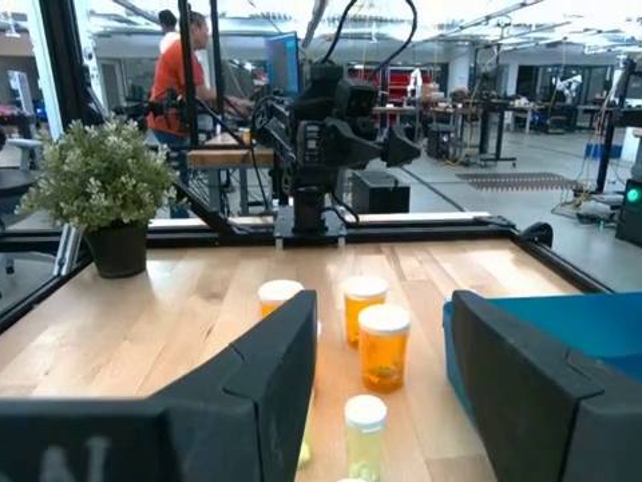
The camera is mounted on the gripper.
Operator: How much further along its pointing direction must the tool tip go to reach the level of the white cap at (364, 407) (inches)? Reply in plain English.
Robot: Roughly 5.1 in ahead of the tips.
Operator: To have my jaws aim straight at the white cap at (364, 407), which way in my camera view: up or down? Reply in plain English.
Robot: I'd say down.
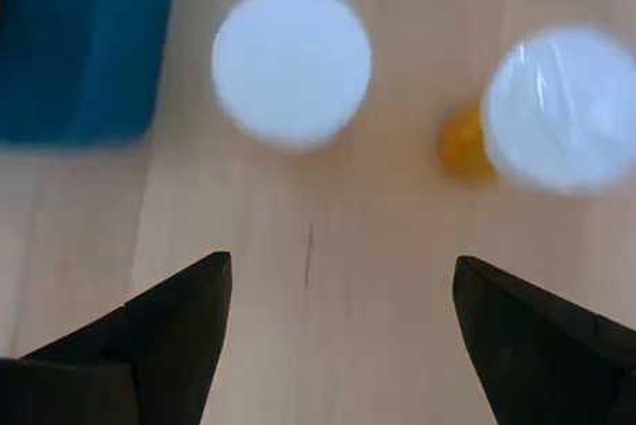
Operator: How much further along its pointing direction must the tool tip go to reach the level of the white cap at (291, 46) (inches)? Reply in plain English.
Robot: Roughly 1.4 in ahead of the tips.
Operator: To have my jaws aim straight at the dark blue tray at (50, 84), which way in my camera view: up or down? Reply in plain English.
Robot: I'd say up.
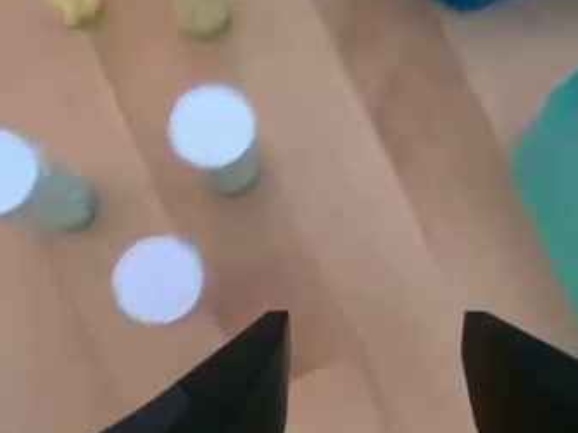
Operator: How much further along its pointing direction must the tool tip go to reach the level of the white cap at (159, 269) (inches)? Reply in plain English.
Robot: Roughly 2.2 in ahead of the tips.
Operator: To have my jaws aim straight at the small pale bottle at (6, 185), which way in my camera view: up or down? Reply in plain English.
Robot: I'd say up.
